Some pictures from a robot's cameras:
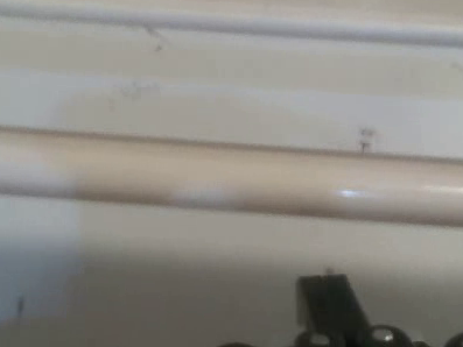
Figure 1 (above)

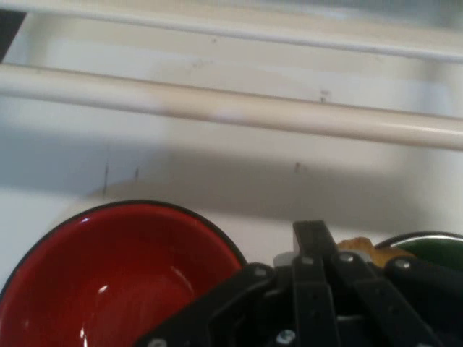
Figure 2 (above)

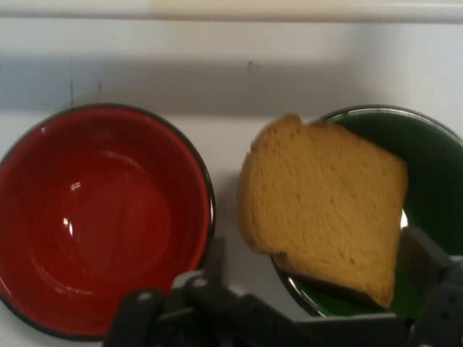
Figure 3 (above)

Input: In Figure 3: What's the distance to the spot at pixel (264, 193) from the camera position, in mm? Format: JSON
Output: {"result_mm": 260}
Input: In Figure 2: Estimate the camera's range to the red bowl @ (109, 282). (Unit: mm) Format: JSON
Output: {"result_mm": 309}
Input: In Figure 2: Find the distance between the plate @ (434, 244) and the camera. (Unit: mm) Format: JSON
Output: {"result_mm": 278}
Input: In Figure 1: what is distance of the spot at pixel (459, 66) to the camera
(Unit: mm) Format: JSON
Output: {"result_mm": 365}
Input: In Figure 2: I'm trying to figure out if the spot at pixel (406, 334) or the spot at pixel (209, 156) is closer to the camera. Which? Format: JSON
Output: {"result": "spot at pixel (406, 334)"}
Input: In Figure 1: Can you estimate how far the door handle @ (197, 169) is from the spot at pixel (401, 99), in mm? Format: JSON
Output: {"result_mm": 206}
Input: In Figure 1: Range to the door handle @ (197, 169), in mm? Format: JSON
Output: {"result_mm": 171}
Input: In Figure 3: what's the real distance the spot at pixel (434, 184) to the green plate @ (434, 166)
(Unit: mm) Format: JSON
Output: {"result_mm": 14}
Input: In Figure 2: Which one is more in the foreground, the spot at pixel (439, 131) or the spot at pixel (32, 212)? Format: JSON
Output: {"result": "spot at pixel (439, 131)"}
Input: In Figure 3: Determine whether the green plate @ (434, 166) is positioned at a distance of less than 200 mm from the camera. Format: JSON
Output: {"result": false}
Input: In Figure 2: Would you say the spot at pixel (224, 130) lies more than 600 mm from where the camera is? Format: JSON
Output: {"result": false}
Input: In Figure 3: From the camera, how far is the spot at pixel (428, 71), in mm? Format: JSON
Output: {"result_mm": 373}
